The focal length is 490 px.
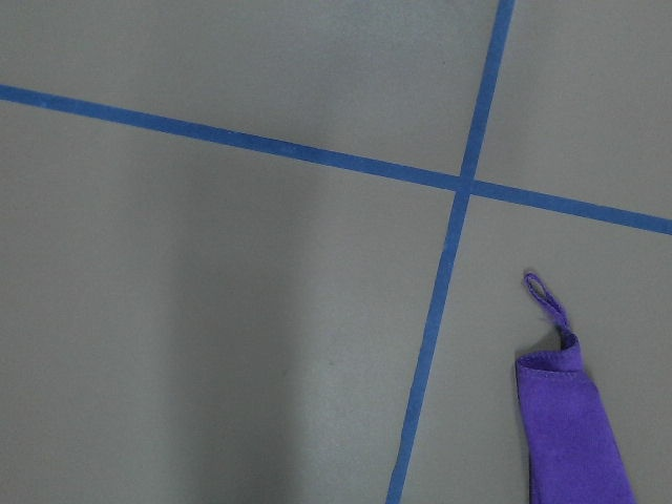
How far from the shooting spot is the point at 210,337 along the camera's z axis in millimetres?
337

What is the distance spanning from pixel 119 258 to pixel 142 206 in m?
0.040

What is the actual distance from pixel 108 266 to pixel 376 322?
7.41 inches

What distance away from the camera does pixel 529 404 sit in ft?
1.068

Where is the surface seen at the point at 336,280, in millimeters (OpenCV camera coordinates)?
(-1, 21, 331)

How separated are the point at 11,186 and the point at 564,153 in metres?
0.374

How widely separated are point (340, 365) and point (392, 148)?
152 mm

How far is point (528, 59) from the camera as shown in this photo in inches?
12.46

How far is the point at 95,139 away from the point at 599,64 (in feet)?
1.107

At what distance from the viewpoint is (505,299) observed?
33.0 cm

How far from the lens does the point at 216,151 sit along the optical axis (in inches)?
12.84

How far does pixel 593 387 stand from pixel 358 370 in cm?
15.6

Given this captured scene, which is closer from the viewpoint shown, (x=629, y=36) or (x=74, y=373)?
(x=629, y=36)

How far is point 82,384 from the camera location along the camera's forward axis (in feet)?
1.120

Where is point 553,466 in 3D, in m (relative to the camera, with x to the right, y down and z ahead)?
(0.146, 0.146, 0.327)

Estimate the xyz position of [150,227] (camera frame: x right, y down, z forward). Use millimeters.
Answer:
(-127, -16, 331)

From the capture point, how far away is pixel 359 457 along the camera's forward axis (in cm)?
34.1

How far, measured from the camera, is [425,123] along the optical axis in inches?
12.65

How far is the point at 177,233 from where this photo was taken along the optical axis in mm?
331
